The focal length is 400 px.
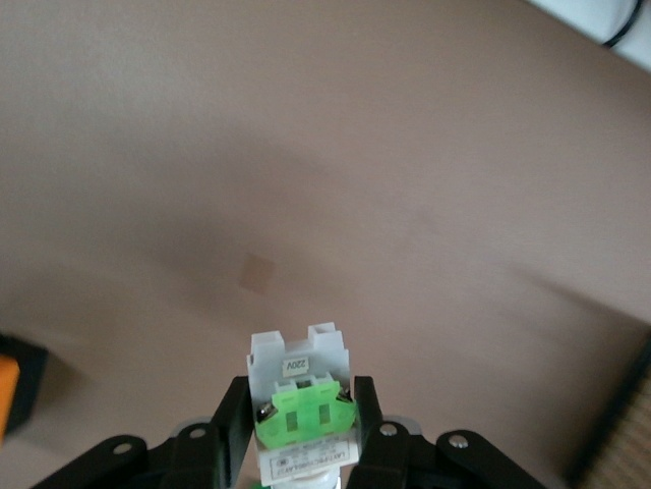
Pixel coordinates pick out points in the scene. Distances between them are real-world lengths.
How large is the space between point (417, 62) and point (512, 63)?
0.240ft

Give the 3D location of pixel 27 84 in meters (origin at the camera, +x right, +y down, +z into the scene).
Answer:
(-0.239, -0.131, 0.311)

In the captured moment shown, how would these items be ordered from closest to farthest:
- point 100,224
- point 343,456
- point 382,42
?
1. point 343,456
2. point 382,42
3. point 100,224

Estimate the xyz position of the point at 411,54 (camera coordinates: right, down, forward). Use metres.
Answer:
(0.064, -0.150, 0.303)

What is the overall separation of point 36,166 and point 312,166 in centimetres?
22.6

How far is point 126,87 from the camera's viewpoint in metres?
0.31

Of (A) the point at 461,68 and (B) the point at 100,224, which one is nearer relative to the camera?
(A) the point at 461,68

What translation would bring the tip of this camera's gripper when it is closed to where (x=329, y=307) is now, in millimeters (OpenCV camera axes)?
(11, -13, 166)

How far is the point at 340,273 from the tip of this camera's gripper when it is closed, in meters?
0.17

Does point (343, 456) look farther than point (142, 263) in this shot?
No

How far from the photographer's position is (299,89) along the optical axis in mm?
308

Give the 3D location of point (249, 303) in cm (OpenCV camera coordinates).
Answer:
(-6.6, 4.5, 33.1)

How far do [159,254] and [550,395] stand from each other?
354 mm

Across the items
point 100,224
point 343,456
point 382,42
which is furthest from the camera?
point 100,224

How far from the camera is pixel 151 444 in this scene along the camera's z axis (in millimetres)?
350

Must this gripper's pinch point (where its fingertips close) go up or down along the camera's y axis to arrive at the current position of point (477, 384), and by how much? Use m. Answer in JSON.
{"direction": "down", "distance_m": 0.054}

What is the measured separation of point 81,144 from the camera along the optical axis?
316mm

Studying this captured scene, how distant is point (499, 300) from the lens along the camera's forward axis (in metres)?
0.33

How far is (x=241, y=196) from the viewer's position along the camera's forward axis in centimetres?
31.9

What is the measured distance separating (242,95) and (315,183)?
90mm

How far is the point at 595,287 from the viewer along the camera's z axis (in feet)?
1.06

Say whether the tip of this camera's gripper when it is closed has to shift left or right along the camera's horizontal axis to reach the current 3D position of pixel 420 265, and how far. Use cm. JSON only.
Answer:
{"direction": "right", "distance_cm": 8.6}

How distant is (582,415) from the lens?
33.9 cm

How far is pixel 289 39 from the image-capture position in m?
0.30

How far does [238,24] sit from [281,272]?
0.644 feet

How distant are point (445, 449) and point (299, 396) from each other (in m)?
0.06
